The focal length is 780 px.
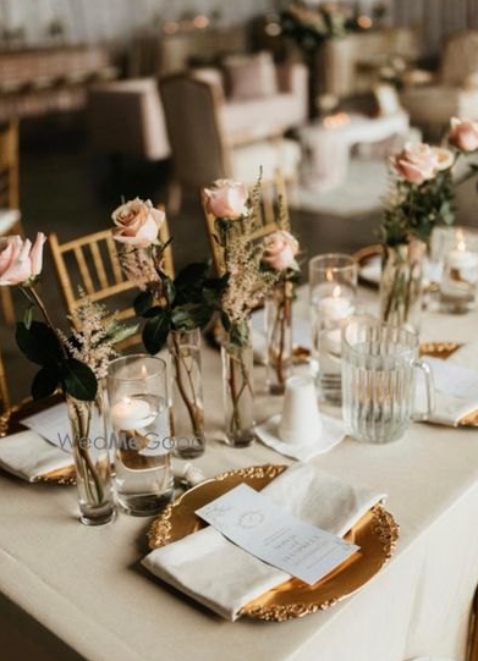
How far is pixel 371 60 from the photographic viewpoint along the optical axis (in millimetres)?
9282

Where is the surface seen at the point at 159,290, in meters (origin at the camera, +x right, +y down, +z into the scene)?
(-0.14, -0.07, 1.38)

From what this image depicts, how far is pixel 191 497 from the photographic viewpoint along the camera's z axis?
1311 millimetres

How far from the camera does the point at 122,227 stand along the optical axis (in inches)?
49.2

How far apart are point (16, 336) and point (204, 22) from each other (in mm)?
9743

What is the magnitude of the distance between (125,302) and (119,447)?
8.28 ft

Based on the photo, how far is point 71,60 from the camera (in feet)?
28.5

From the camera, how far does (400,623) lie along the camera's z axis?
1.26m

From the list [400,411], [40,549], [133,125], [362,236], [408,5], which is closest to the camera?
[40,549]

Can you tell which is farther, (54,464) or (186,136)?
(186,136)

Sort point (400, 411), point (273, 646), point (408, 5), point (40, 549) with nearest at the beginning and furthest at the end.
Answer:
1. point (273, 646)
2. point (40, 549)
3. point (400, 411)
4. point (408, 5)

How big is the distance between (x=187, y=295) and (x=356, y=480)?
1.43 ft

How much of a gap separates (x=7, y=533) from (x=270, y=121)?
6429 mm

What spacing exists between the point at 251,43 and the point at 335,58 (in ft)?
6.51

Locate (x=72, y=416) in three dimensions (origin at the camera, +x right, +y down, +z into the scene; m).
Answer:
(-0.25, 0.13, 1.19)

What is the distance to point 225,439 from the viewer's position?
1.51 m

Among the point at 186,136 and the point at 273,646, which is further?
the point at 186,136

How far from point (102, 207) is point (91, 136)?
1.42 meters

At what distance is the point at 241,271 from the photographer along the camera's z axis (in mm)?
1333

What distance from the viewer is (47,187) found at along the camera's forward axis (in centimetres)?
662

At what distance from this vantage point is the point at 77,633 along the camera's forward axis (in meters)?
1.05

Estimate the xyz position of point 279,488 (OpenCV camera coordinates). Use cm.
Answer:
(7, 26, 132)

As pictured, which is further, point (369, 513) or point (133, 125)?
point (133, 125)
